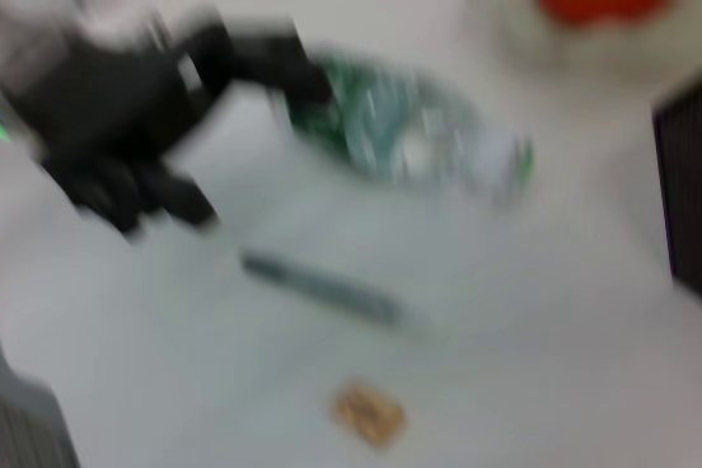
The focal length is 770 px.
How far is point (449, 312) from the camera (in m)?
0.379
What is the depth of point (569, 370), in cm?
33.7
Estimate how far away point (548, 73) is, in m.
0.443
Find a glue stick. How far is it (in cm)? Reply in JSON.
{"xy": [321, 291], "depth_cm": 41.5}
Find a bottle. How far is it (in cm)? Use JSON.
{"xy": [410, 129], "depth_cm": 38.9}
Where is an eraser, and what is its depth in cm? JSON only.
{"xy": [369, 416], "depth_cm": 35.1}
